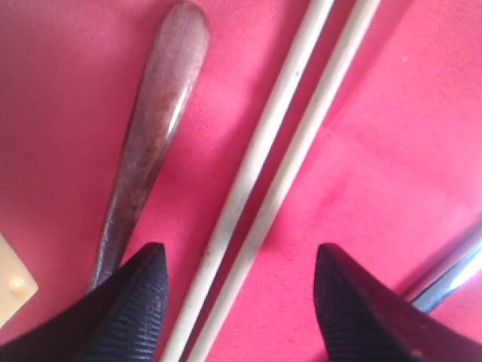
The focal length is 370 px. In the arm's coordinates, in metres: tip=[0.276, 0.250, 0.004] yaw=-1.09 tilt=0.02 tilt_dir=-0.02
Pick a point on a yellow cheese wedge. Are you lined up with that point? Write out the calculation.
Yellow cheese wedge: at (19, 286)
Going straight down, the gripper lands at: (243, 249)
Offset right in the image ≈ -0.078 m
Offset up in the image ≈ -0.013 m
Image right, in the arm's axes = (cos(yaw), sin(yaw)) = (cos(-1.09), sin(-1.09)) = (0.462, -0.887)
Image up, in the arm's axes = (-sin(yaw), cos(yaw)) = (0.887, 0.462)
Move = offset right × image right + offset up × image up = -0.078 × (0.462, -0.887) + (-0.013) × (0.887, 0.462) = (-0.048, 0.063) m
Target = tip + move = (0.276, 0.250) + (-0.048, 0.063) = (0.228, 0.313) m
Length of the move = √((-0.048)² + 0.063²) = 0.079 m
Lined up (within 0.02 m)? 0.079 ≥ 0.02, so no
